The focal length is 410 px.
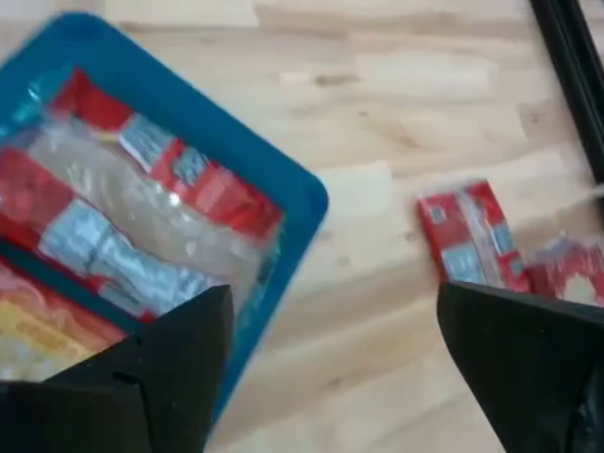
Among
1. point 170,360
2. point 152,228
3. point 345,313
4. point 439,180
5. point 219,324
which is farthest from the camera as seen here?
point 439,180

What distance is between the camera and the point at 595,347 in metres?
0.061

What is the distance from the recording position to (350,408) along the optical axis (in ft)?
1.063

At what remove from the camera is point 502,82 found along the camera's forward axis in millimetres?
563

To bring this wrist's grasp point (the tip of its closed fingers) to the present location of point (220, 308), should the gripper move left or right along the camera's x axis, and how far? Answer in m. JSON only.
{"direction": "left", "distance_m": 0.028}

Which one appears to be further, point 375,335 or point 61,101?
point 375,335

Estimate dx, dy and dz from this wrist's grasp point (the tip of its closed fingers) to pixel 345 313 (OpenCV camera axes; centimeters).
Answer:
(2.8, 5.4, 23.7)

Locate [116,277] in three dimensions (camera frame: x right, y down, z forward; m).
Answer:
(-0.104, 0.028, 0.225)

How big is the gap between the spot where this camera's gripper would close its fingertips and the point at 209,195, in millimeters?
159

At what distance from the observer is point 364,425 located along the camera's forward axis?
32.6cm

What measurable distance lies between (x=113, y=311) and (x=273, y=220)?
114 mm

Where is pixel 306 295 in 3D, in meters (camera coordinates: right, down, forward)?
(0.003, 0.056, 0.333)

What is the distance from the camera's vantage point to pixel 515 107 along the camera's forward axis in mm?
563

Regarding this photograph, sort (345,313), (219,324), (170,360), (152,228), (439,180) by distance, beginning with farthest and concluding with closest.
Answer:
(439,180), (345,313), (152,228), (219,324), (170,360)

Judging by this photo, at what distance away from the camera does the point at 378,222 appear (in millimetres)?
393

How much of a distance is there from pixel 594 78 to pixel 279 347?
1.916ft

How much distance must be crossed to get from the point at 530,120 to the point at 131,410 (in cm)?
64.2

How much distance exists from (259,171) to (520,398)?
0.695 feet

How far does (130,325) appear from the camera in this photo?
253 mm

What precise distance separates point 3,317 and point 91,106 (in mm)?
132

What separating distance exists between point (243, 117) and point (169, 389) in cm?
30.5

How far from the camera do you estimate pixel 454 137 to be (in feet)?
1.593

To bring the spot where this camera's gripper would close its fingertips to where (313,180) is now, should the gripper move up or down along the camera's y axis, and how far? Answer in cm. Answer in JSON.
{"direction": "up", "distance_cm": 4.9}

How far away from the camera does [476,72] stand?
1.772 ft

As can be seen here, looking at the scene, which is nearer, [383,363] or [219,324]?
[219,324]

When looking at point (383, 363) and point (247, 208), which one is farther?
point (383, 363)

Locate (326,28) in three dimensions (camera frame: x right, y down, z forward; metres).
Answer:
(0.026, -0.208, 0.428)
